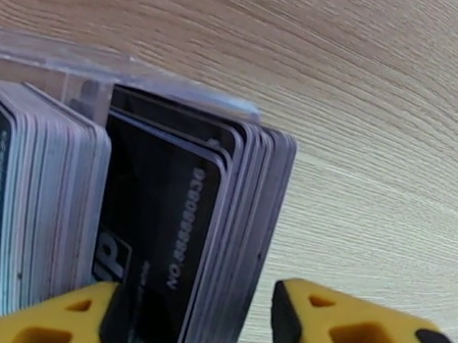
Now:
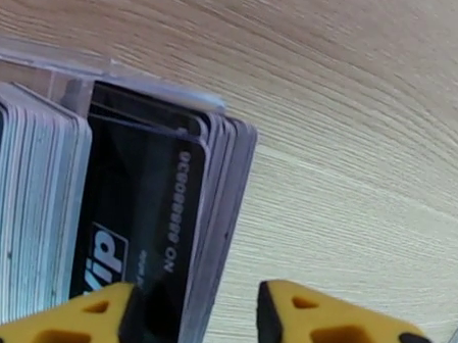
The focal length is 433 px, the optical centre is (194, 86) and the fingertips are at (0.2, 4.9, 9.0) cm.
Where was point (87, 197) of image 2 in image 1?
[105, 213]
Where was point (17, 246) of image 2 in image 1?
[28, 266]
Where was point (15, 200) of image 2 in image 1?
[25, 217]
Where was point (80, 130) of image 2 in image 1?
[97, 140]
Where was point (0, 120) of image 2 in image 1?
[8, 129]
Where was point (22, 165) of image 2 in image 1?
[33, 180]
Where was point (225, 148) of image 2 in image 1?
[262, 161]
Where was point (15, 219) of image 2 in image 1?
[26, 238]
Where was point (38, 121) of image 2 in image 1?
[50, 131]
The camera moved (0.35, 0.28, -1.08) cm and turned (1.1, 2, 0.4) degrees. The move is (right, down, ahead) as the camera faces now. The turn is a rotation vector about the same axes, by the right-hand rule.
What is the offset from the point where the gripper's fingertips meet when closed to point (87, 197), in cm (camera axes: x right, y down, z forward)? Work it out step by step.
Same point in image 1: (105, 213)
Lens distortion: small
With the camera's turn undone = (105, 213) rotated by (-1.1, -2, -0.4) degrees = (89, 224)
Disparity in y = 224 − 197 = 27 px
Pixels from centre = 224 − 86 = 138 px
Depth = (focal length × move down − pixels from centre × move ahead) ÷ disparity = (433 × 0.28 − 138 × (-1.08)) ÷ 27 = (121.24 − (-149.04)) ÷ 27 = 270.28 ÷ 27 = 10.0 cm
Right of the camera ≈ -2.6 cm
Down from the camera ≈ 2.7 cm
From the fingertips = (right, down, depth) − fingertips = (-2.6, 2.7, 10.0) − (0.2, 4.9, 9.0) = (-2.8, -2.2, 1.0) cm
Would closing now pinch that exact spot? no
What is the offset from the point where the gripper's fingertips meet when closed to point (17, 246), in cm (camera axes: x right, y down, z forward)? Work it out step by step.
Same point in image 1: (28, 266)
Lens distortion: small
With the camera's turn undone = (28, 266) rotated by (-1.1, -2, -0.4) degrees = (10, 280)
Disparity in y = 280 − 246 = 34 px
Pixels from centre = 280 − 86 = 194 px
Depth = (focal length × move down − pixels from centre × move ahead) ÷ disparity = (433 × 0.28 − 194 × (-1.08)) ÷ 34 = (121.24 − (-209.52)) ÷ 34 = 330.76 ÷ 34 = 9.7 cm
Right of the camera ≈ -4.5 cm
Down from the camera ≈ 4.1 cm
From the fingertips = (right, down, depth) − fingertips = (-4.5, 4.1, 9.7) − (0.2, 4.9, 9.0) = (-4.7, -0.8, 0.7) cm
Would closing now pinch that exact spot? maybe
